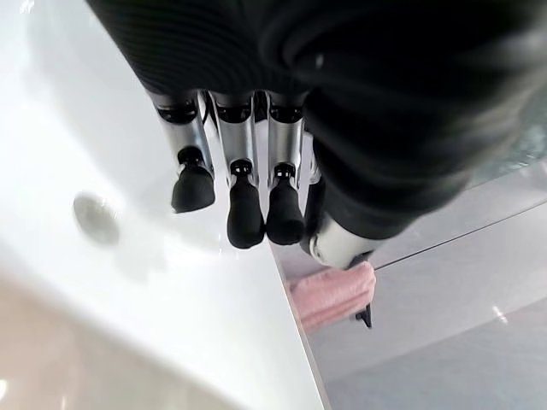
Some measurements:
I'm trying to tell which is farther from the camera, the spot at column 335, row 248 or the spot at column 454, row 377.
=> The spot at column 454, row 377.
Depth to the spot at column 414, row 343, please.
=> 1243 mm.
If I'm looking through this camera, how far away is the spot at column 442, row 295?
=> 1210 mm.
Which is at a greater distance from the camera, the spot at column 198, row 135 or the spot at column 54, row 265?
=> The spot at column 54, row 265.
